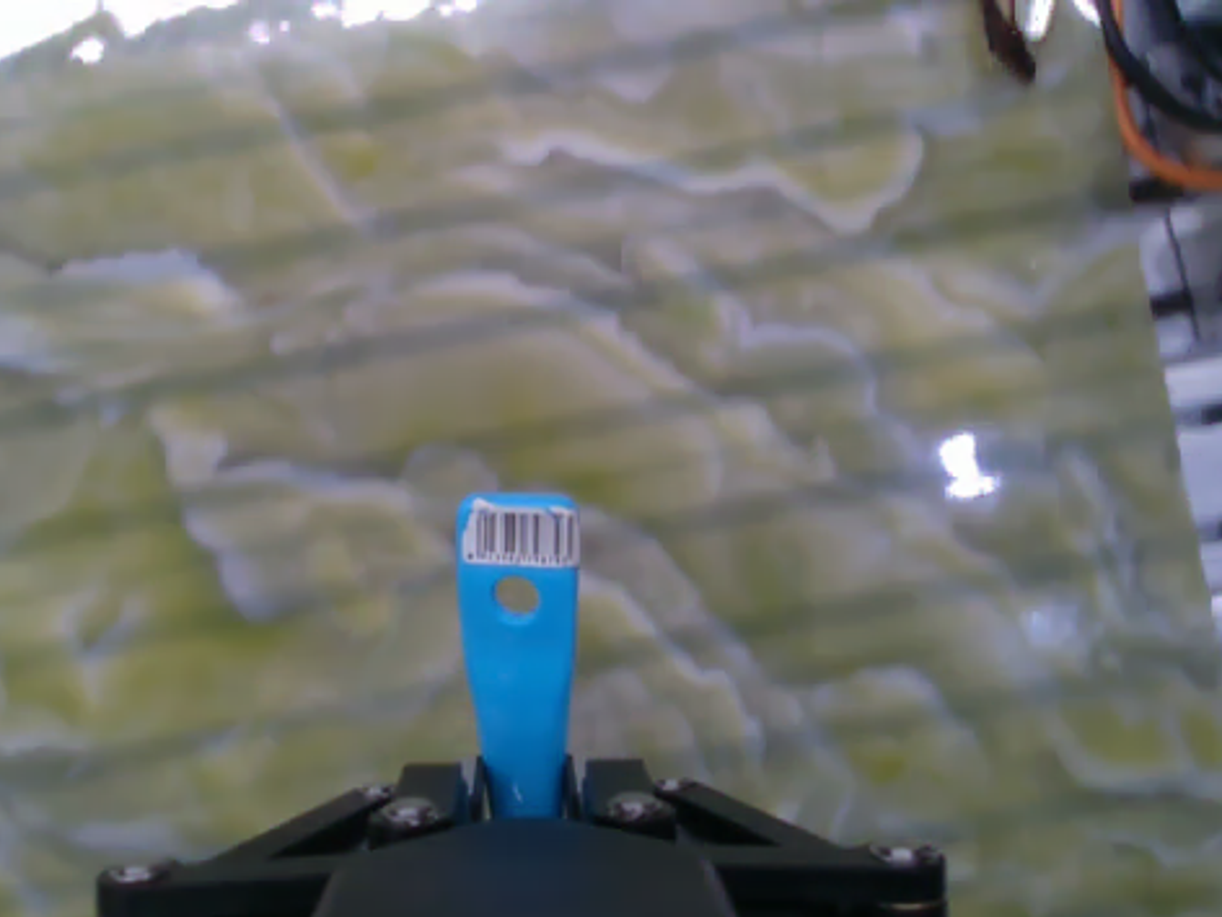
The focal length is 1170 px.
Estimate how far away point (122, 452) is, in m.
0.396
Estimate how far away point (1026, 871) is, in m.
0.394
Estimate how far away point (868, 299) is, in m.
0.396
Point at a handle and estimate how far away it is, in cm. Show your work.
Pixel: (519, 646)
Opposite edges: (464, 655), (576, 655)
Apparent size = 576 − 464 = 112 px
Physical size ≈ 1.5 cm
Depth = focal length × physical size ÷ apparent size = 1170 × 1.5 ÷ 112 = 15.7 cm
